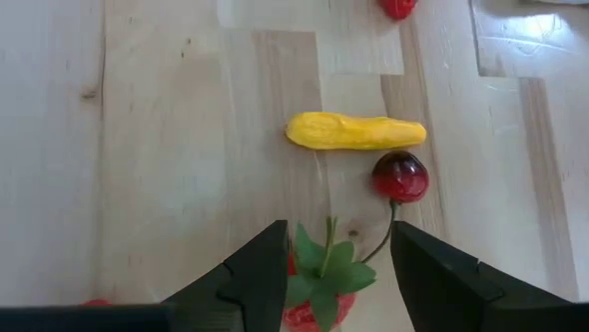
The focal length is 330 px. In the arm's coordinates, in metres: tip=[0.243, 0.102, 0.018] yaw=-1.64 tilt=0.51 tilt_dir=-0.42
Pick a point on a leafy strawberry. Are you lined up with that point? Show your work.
Leafy strawberry: at (318, 294)
Going straight down, the gripper lands at: (328, 230)
Gap right in the picture ≈ -0.009 m
Gap up in the picture ≈ -0.021 m
Picture right, in the arm's axes = (cos(yaw), sin(yaw)) = (cos(-1.64), sin(-1.64)) = (-0.069, -0.998)
Picture up, in the arm's axes = (-sin(yaw), cos(yaw)) = (0.998, -0.069)
Move = gap right * picture right + gap up * picture up = -0.009 * (-0.069, -0.998) + (-0.021) * (0.998, -0.069) = (-0.020, 0.010) m
Goal = tip + move = (0.243, 0.102) + (-0.020, 0.010) = (0.223, 0.112) m
Length of the move = sqrt((-0.020)^2 + 0.010^2) = 0.022 m
Lined up (within 0.02 m)? 0.022 >= 0.02, so no
